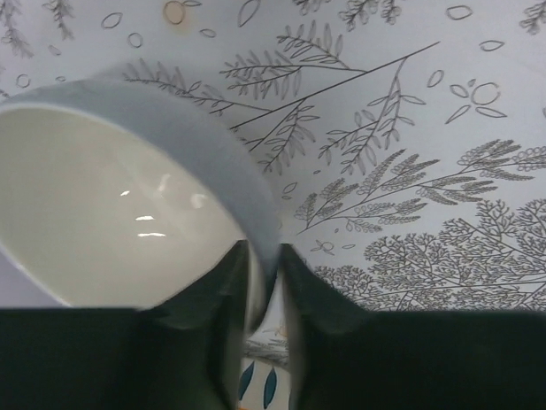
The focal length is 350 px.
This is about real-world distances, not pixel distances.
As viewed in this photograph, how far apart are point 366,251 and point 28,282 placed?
0.28 m

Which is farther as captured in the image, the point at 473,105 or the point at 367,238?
the point at 367,238

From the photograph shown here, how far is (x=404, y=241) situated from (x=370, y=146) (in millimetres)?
54

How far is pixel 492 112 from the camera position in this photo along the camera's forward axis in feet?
0.40

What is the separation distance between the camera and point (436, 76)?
0.396ft

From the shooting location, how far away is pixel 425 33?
0.11 m

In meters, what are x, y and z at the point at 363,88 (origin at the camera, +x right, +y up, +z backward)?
(0.034, 0.043, -0.130)

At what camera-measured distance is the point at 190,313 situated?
0.07 metres

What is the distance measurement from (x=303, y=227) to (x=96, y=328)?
0.15 meters

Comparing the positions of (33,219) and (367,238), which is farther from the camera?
(367,238)

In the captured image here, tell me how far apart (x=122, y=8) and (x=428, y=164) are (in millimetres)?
136

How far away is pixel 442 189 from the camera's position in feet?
0.48

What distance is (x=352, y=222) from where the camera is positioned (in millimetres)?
169

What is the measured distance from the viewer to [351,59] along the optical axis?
12.5 cm

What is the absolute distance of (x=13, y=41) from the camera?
15.6 centimetres

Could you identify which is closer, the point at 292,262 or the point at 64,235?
the point at 292,262

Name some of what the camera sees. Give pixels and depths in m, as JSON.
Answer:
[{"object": "white bowl", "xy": [98, 205], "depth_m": 0.156}]

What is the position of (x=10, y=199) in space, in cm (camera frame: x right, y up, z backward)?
(-10.1, 0.2, -13.0)
